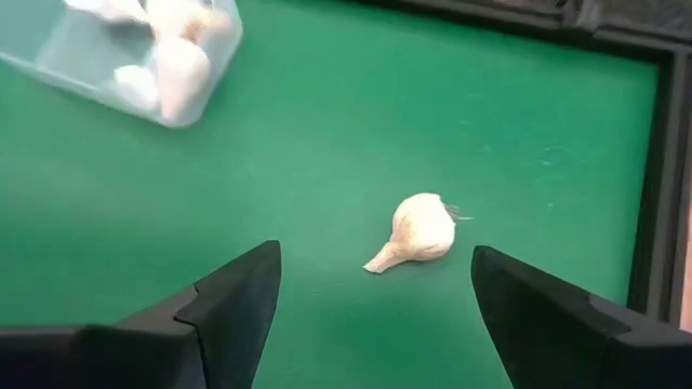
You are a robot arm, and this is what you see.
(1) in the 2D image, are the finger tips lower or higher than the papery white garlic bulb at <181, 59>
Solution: lower
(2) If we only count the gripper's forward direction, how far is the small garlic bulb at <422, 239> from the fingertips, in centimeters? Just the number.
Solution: 11.1
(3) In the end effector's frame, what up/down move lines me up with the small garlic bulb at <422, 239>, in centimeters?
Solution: 5.1 down
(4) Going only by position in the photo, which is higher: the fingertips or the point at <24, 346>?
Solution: the fingertips
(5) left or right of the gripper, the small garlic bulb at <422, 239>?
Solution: right
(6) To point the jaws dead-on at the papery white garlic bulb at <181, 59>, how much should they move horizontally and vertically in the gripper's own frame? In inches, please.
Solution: 5.6 left, then 2.4 up
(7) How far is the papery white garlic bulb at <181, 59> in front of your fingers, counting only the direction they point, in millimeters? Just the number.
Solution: 200
